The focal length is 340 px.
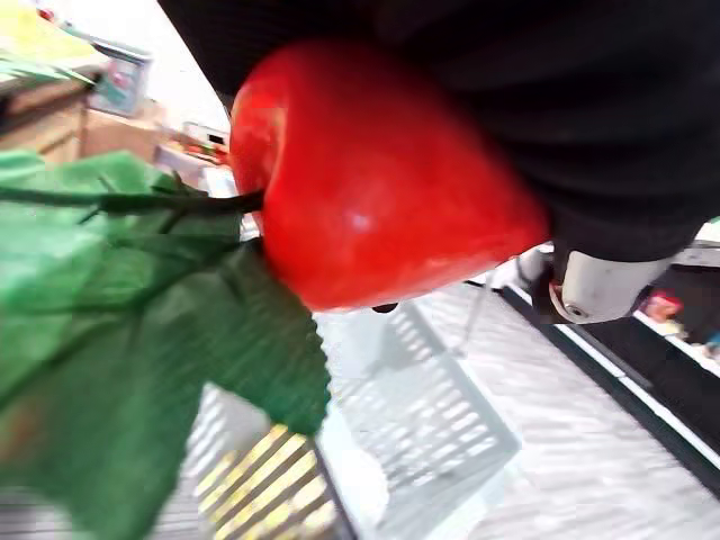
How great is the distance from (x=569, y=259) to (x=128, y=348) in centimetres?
11.1

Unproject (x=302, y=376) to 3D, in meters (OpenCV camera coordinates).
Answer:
(-0.015, 0.021, 0.074)

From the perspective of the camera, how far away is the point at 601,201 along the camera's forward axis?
0.204 feet

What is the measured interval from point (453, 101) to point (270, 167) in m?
0.039

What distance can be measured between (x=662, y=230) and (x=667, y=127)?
0.026 m

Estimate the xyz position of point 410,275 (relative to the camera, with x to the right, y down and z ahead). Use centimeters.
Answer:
(0.8, -0.1, 6.9)

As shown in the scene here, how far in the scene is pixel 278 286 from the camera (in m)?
0.073

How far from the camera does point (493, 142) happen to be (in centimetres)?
6.5

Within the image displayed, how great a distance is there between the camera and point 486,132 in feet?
0.210

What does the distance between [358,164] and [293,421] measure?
54 millimetres

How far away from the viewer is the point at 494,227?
69 mm

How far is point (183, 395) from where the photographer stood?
0.061 metres

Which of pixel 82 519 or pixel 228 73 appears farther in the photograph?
pixel 228 73

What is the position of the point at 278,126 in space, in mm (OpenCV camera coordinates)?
(-17, -30, 66)

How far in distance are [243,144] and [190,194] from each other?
1.6 cm

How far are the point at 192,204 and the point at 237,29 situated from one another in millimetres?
34

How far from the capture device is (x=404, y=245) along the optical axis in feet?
0.214

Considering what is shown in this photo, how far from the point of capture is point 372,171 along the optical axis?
6.1cm

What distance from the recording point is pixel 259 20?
2.48 inches
